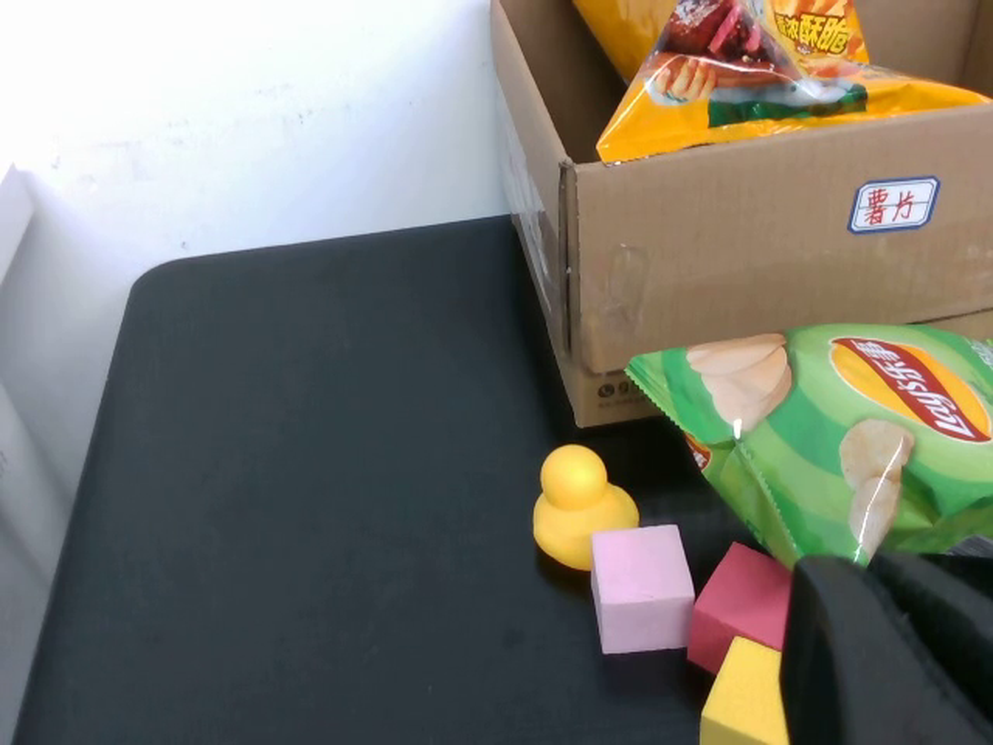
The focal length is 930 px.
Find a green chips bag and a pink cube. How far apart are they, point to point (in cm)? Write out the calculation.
Green chips bag: at (843, 438), depth: about 34.4 cm
Pink cube: at (643, 585), depth: about 36.7 cm
Difference across the image: about 9.1 cm
Depth difference = 36.7 - 34.4 = 2.3 cm
Straight-line distance = sqrt(difference across the image^2 + depth difference^2) = sqrt(9.1^2 + 2.3^2) = 9.4 cm
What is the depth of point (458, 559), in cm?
42.3
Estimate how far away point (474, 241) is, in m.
0.630
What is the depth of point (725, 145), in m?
0.383
